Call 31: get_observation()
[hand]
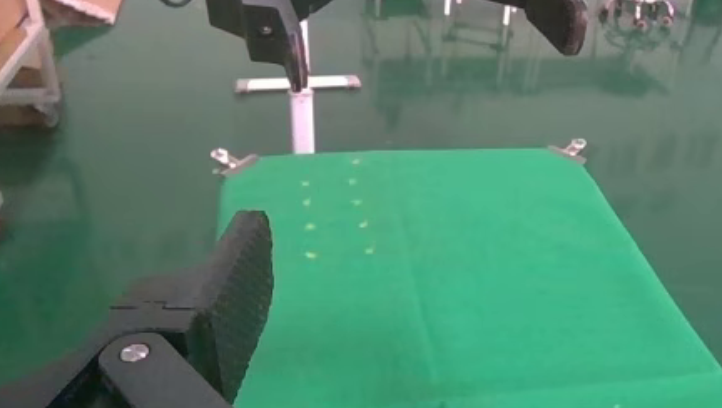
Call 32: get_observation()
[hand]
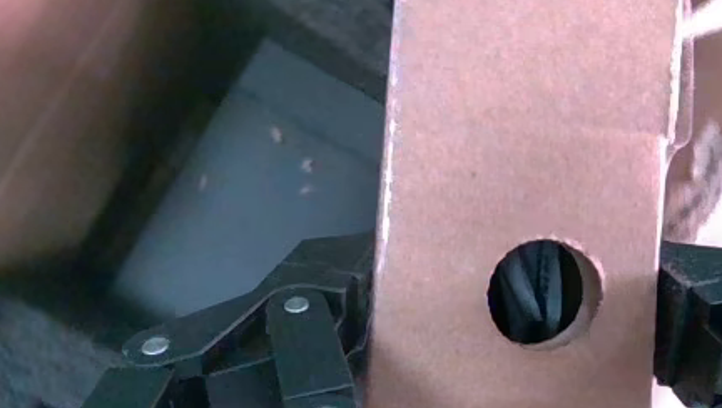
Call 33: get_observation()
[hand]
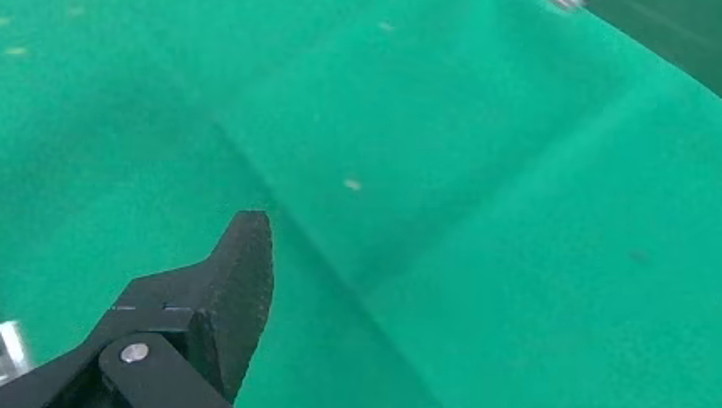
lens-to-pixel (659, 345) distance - 0.48 meters
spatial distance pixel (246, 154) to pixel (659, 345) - 0.40 meters
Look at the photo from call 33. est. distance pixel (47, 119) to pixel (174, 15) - 0.17 meters
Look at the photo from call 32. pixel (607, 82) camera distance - 0.13 meters
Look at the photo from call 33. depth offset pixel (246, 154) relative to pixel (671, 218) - 0.18 meters
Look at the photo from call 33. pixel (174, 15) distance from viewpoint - 0.82 meters
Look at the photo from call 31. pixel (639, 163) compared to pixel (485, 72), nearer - Pixel (639, 163)
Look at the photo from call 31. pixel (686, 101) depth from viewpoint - 2.84 meters
